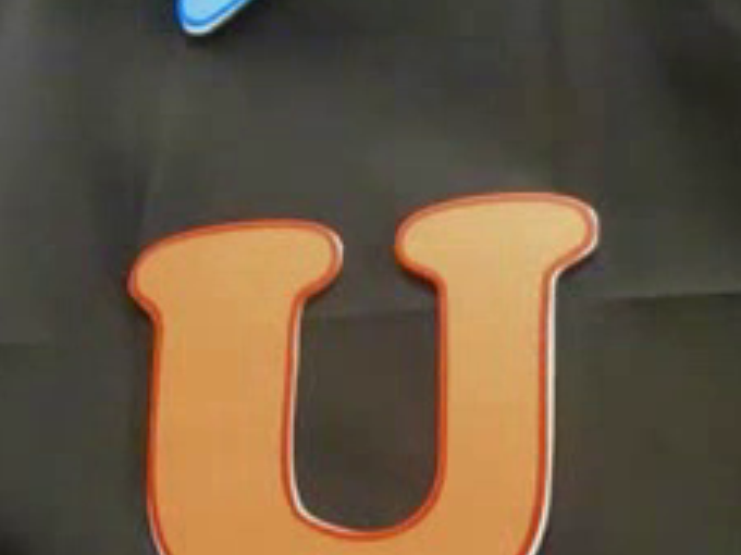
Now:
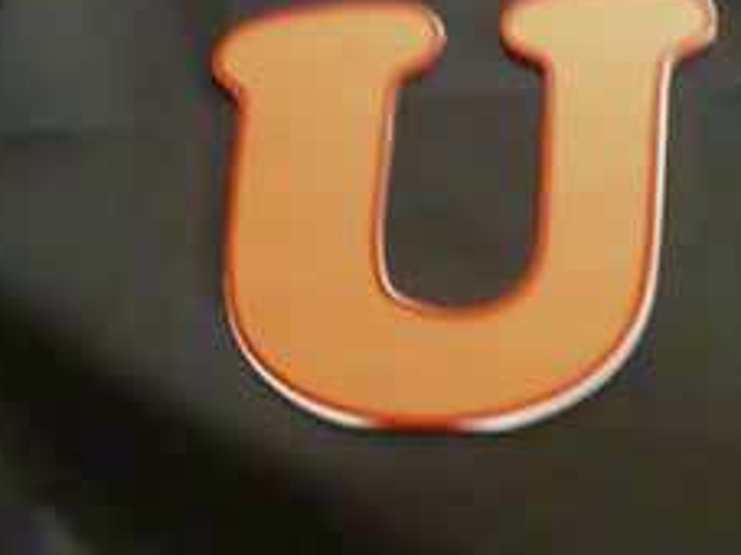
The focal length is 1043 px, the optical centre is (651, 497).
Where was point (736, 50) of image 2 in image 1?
[617, 259]
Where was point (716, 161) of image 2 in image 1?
[603, 373]
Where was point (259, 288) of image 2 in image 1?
[180, 511]
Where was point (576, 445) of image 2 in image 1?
out of view
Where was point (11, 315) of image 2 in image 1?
out of view
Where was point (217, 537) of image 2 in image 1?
out of view
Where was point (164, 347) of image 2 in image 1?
out of view
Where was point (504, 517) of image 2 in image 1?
out of view
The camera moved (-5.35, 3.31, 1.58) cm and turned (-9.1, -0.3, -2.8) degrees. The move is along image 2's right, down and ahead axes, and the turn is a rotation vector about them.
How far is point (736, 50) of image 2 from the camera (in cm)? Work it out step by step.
Same point in image 1: (617, 259)
Lens distortion: too large to triangulate
Depth by eye ≈ 47.4 cm
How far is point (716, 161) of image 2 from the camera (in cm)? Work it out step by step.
Same point in image 1: (603, 373)
Lens distortion: too large to triangulate
Depth by eye ≈ 48.3 cm
